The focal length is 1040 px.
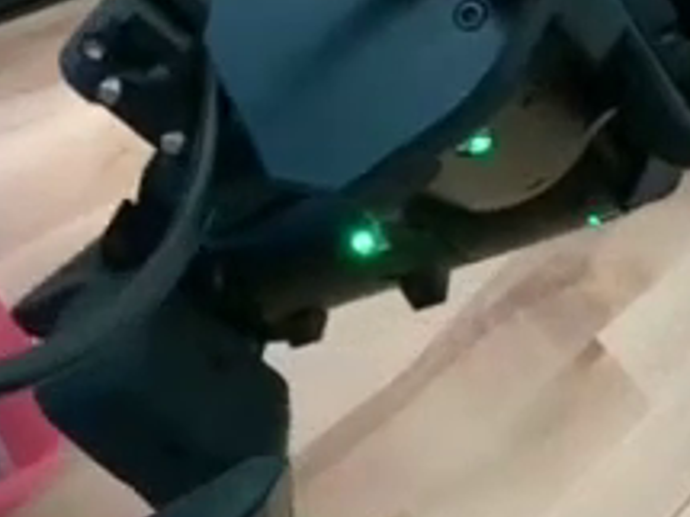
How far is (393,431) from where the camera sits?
1.414 ft

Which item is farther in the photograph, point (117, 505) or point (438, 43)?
point (117, 505)

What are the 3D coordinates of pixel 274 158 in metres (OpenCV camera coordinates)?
(-0.013, -0.019, 0.206)

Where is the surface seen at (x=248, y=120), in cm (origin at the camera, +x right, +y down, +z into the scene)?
(-1.8, -2.7, 21.0)

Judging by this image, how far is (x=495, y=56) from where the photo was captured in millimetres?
188

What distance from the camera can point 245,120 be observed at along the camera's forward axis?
0.696ft

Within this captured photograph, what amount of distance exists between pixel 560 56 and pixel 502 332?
11.17 inches

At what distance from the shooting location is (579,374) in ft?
1.557

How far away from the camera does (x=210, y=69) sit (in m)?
0.218

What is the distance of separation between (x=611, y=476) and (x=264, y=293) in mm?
250

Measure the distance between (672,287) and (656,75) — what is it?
330 mm

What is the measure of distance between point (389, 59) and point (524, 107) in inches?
1.17

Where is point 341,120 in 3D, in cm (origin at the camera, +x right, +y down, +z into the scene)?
(0.0, -2.6, 20.1)

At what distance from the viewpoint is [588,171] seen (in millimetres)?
236

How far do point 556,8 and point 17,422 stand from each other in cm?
22.3

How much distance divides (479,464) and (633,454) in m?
0.079

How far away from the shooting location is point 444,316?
466 millimetres

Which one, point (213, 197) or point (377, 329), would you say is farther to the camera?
point (377, 329)

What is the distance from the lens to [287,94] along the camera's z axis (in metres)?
0.206

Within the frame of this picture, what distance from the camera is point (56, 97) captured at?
1.513ft
